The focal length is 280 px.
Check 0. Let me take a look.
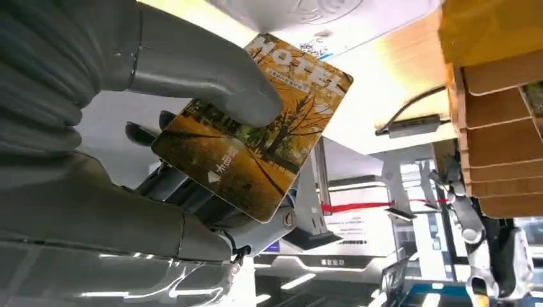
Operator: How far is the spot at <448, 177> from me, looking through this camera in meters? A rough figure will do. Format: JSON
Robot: {"estimate_m": 1.7}
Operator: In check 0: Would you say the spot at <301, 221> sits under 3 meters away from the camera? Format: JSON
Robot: {"estimate": true}
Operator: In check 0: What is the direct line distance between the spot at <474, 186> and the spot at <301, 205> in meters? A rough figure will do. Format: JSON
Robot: {"estimate_m": 1.2}
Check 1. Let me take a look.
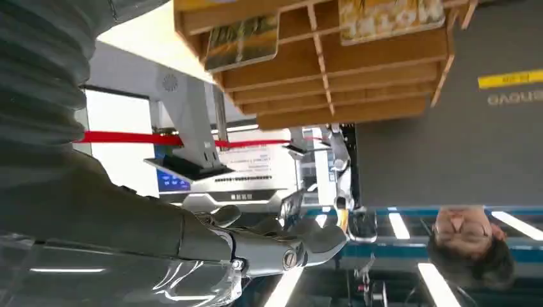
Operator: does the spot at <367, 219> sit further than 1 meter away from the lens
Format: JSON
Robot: {"estimate": true}
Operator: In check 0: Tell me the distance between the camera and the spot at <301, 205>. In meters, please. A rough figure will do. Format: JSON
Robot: {"estimate_m": 1.4}
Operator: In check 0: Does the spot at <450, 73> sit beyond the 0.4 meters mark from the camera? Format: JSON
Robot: {"estimate": false}
